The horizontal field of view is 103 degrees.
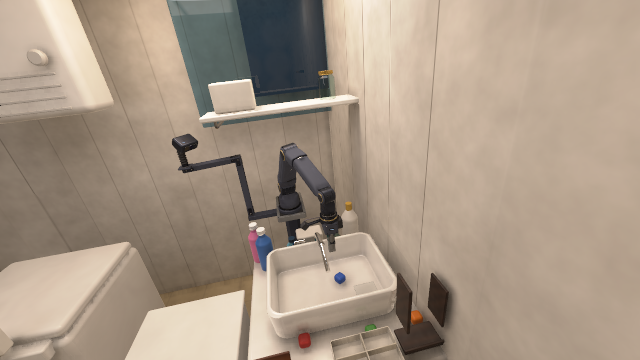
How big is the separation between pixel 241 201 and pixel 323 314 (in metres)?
1.385

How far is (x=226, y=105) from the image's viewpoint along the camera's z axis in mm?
1135

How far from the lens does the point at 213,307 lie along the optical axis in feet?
3.615

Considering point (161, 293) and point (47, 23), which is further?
point (161, 293)

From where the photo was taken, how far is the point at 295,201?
1.370m

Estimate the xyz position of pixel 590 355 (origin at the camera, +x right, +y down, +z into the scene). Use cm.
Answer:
(40.5, 26.3, 38.2)

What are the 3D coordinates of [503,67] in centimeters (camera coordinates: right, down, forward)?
(31.8, -19.5, 44.2)

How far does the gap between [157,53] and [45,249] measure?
5.617ft

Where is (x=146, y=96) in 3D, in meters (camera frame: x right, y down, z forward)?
(-1.126, -0.542, 1.655)

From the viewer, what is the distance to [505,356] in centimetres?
55.3

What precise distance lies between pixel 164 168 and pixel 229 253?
0.887m

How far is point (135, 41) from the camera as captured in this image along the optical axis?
5.031 feet

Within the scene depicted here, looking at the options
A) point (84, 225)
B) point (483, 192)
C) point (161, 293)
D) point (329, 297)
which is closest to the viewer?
point (483, 192)

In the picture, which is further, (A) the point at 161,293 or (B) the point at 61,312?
(A) the point at 161,293

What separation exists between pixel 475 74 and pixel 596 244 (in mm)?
342

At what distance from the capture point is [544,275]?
1.419 ft

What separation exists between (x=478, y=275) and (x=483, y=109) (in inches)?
14.80

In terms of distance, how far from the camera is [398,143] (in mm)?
879

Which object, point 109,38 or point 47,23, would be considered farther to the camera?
point 109,38

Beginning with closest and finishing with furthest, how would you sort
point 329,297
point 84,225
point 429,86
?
point 429,86, point 329,297, point 84,225

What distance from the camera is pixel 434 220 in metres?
0.739

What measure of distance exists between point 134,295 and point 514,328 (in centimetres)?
170.3

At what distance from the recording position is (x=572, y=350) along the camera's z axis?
40.7 centimetres
